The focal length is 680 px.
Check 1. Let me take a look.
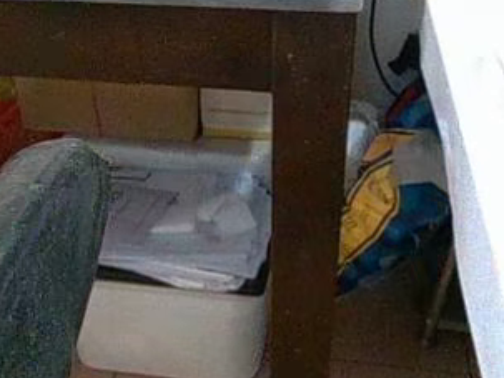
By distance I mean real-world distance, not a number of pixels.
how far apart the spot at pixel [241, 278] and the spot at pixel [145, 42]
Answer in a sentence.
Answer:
Measured point to point, the spot at pixel [241, 278] and the spot at pixel [145, 42] are 44.7 cm apart.
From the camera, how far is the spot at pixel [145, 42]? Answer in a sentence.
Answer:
Judging by eye, the spot at pixel [145, 42] is 53.9 cm from the camera.
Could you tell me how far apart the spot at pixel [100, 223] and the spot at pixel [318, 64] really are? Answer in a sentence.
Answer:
The segment joining the spot at pixel [100, 223] and the spot at pixel [318, 64] has a length of 43.6 cm.
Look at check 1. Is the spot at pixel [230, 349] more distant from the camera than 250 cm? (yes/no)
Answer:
no
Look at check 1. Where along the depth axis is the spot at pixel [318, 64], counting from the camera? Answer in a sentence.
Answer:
The range from the camera to the spot at pixel [318, 64] is 51.7 cm.
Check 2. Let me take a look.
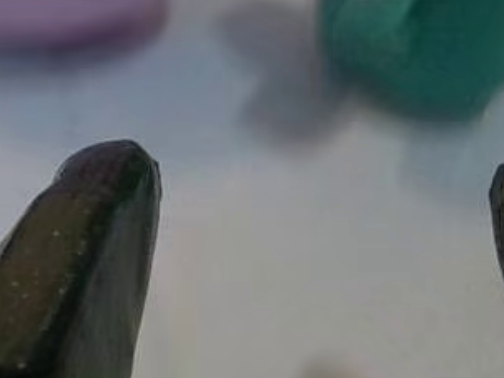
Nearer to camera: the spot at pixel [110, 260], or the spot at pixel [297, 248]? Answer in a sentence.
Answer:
From the camera's viewpoint, the closer of the spot at pixel [110, 260] and the spot at pixel [297, 248] is the spot at pixel [110, 260].
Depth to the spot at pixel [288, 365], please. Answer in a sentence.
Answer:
Judging by eye, the spot at pixel [288, 365] is 13.5 cm from the camera.
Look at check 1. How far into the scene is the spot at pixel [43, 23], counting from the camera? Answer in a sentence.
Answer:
The spot at pixel [43, 23] lies at roughly 54.3 cm from the camera.
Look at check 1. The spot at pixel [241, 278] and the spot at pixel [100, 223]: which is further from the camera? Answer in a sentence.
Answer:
For the spot at pixel [241, 278] versus the spot at pixel [100, 223], the deeper object is the spot at pixel [241, 278].
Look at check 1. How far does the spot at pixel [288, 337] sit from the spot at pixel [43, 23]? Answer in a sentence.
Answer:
The spot at pixel [288, 337] lies at a distance from the spot at pixel [43, 23] of about 38.6 cm.
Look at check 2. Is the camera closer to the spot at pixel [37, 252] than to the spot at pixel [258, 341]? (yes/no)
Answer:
yes
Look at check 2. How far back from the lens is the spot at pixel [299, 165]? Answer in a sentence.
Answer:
The estimated depth of the spot at pixel [299, 165] from the camera is 18.5 cm.
